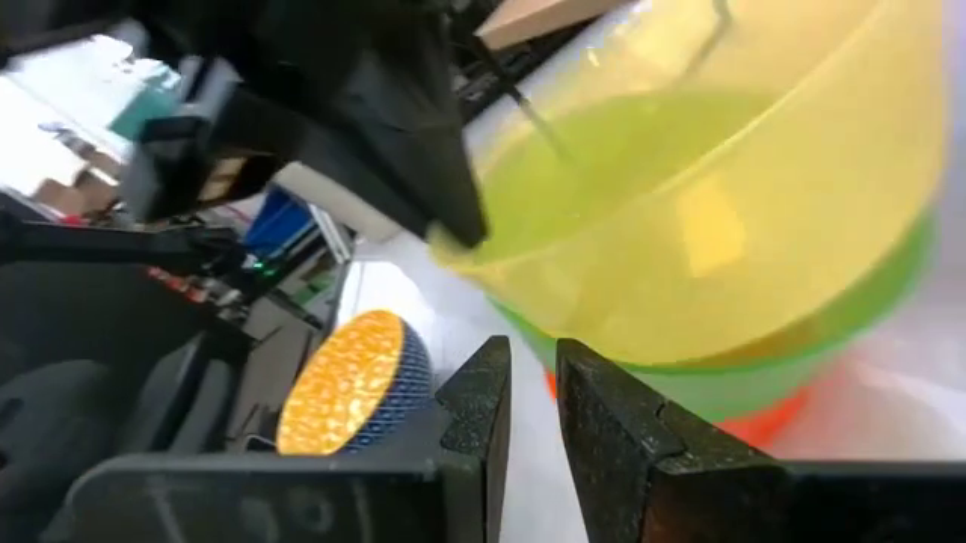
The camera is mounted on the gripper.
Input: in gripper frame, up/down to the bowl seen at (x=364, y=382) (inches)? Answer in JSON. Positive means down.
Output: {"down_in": 6.2}
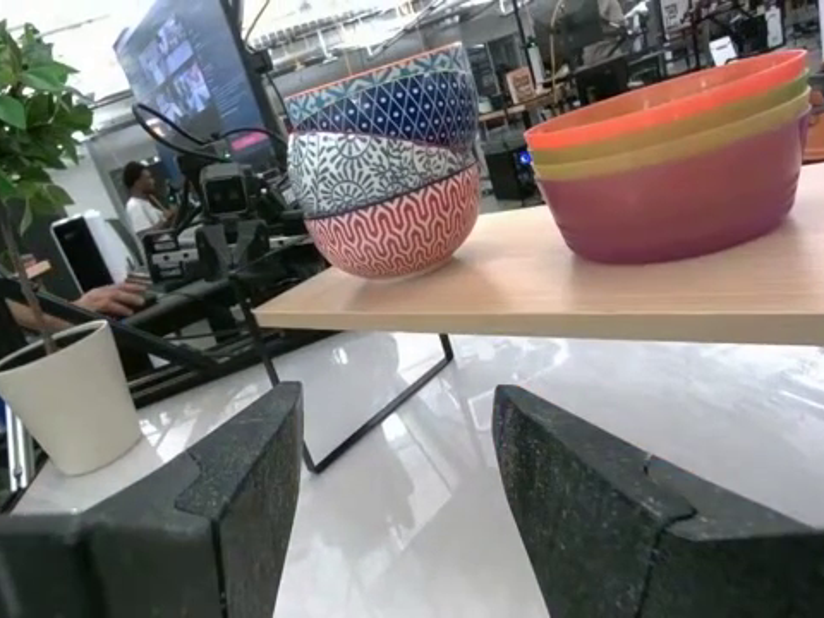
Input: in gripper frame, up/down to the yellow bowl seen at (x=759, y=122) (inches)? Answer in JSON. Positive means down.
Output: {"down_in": -2.0}
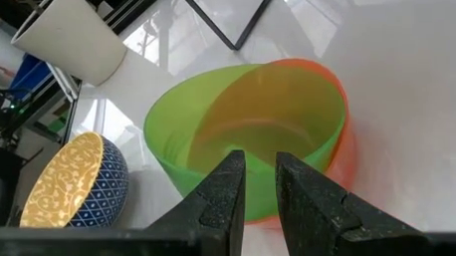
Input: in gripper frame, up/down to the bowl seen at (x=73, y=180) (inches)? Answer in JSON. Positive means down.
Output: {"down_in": 5.8}
